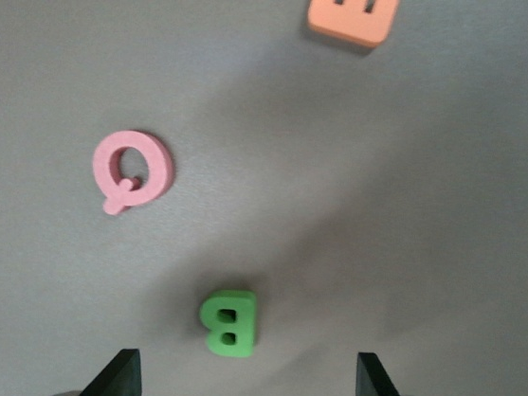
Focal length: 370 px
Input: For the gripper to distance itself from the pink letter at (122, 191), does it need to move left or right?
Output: Right
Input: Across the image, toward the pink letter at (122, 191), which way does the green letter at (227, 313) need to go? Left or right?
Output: Left
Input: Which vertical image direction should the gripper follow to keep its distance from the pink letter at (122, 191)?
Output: Down
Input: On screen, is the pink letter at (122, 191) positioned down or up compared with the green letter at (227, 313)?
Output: Up
